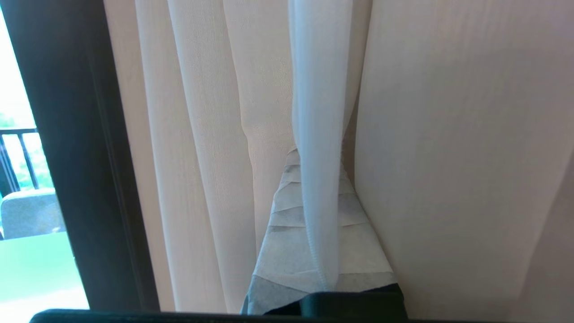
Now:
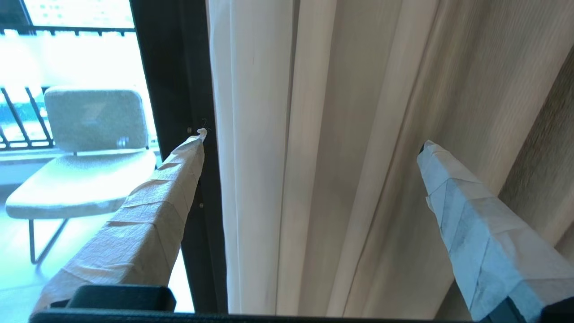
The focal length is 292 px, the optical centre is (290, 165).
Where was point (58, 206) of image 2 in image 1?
out of view
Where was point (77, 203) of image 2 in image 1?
out of view
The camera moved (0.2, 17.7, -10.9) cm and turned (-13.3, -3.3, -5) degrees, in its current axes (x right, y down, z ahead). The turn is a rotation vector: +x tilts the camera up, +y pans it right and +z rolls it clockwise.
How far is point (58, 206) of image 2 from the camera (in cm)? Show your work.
Match in image 1: out of view, so can't triangulate
Estimated depth ≈ 128.3 cm
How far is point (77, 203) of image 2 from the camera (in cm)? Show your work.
Match in image 1: out of view, so can't triangulate
Estimated depth ≈ 129.9 cm
